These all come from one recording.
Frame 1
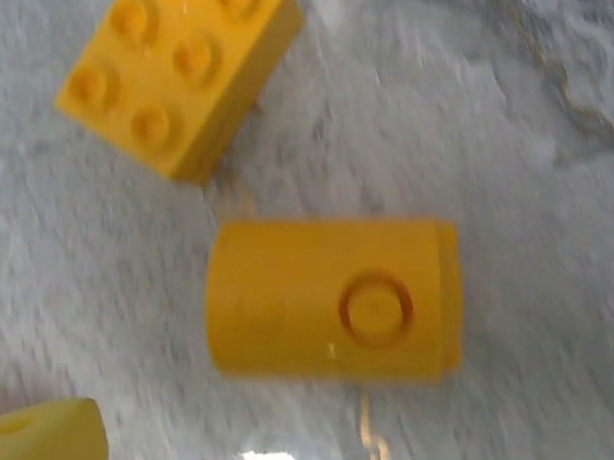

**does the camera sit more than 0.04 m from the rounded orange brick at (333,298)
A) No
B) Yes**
B

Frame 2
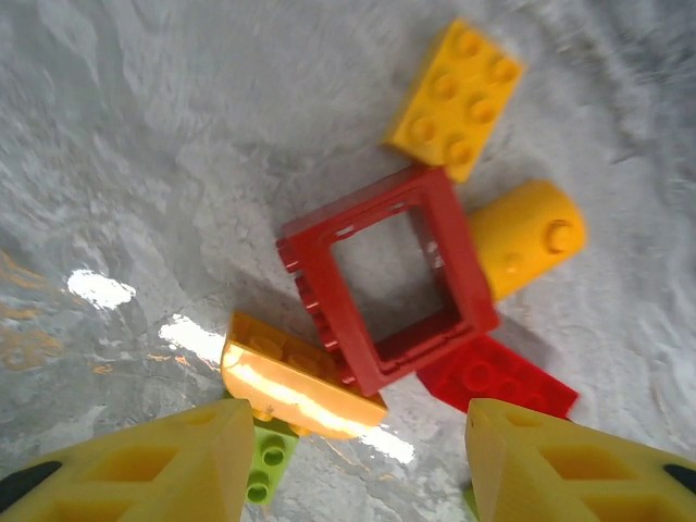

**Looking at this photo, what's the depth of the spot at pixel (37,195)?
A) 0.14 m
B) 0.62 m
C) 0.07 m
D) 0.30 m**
A

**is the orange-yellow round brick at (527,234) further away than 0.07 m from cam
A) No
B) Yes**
B

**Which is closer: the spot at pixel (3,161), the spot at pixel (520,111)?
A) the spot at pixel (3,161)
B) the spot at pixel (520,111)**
A

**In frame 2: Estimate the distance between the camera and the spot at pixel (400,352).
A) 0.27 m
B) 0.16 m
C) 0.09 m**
B

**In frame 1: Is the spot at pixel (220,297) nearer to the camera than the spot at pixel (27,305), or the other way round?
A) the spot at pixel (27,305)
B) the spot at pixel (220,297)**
B

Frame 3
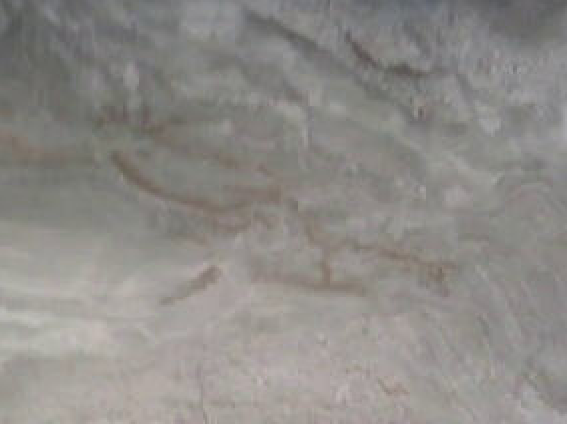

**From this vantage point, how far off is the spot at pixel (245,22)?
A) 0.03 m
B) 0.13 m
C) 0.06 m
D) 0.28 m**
D

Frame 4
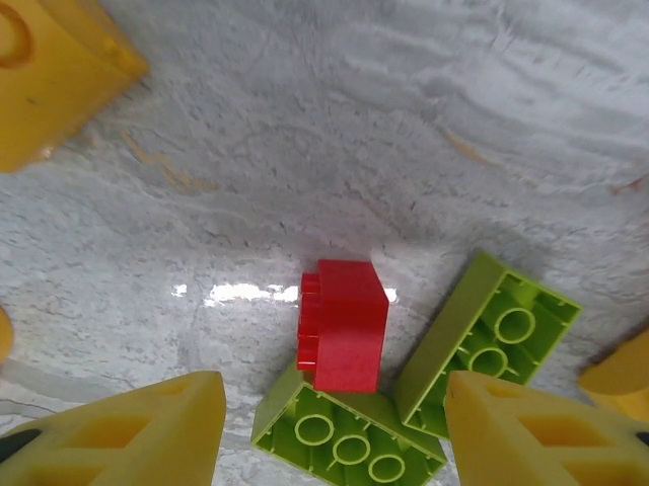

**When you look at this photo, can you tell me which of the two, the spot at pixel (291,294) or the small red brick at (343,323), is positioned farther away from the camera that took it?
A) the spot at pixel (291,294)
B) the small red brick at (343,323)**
A

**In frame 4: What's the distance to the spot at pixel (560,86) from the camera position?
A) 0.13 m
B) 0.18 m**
A

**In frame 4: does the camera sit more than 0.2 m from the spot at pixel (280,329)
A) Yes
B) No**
B

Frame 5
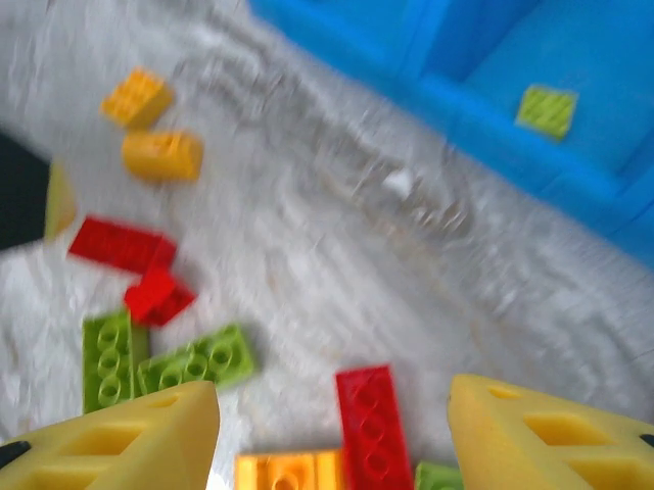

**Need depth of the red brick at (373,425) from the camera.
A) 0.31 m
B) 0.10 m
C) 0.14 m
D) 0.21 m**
D

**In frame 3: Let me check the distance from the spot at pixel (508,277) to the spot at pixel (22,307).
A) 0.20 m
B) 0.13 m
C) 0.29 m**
A

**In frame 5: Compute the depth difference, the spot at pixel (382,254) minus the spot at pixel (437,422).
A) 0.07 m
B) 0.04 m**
B

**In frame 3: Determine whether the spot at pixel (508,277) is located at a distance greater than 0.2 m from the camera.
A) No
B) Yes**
B

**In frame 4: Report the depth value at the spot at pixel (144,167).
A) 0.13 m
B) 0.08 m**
A

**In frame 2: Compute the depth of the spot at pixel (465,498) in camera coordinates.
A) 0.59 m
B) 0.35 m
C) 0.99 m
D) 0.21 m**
D

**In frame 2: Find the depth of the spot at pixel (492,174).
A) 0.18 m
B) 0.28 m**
A

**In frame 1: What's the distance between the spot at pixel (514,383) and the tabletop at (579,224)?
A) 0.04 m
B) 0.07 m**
A

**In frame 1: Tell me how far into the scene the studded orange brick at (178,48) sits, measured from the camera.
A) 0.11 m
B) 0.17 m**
A

